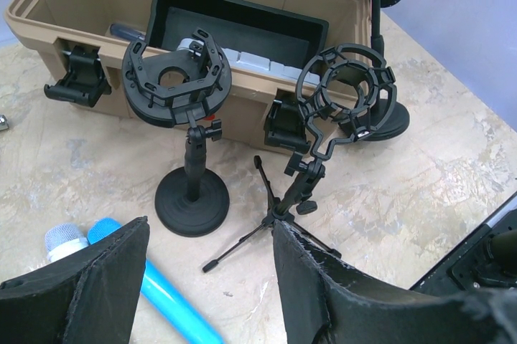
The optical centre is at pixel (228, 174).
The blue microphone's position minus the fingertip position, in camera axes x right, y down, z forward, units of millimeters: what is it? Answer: (-76, 117, 226)
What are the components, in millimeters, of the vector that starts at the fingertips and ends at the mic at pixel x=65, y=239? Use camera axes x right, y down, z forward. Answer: (-190, 55, 226)
